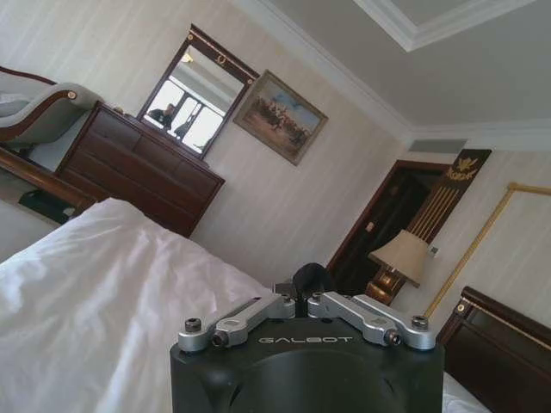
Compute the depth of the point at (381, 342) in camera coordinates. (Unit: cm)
Looks like 12.3 cm.
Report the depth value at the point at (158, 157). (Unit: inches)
I'd estimate 106.3 in.
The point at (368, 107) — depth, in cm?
356.3 cm, roughly.
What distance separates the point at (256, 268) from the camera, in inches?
The camera is 141.0 in from the point at (256, 268).
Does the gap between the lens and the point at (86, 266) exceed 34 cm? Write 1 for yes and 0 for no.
1
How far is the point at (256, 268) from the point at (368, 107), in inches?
Just about 81.2 in.
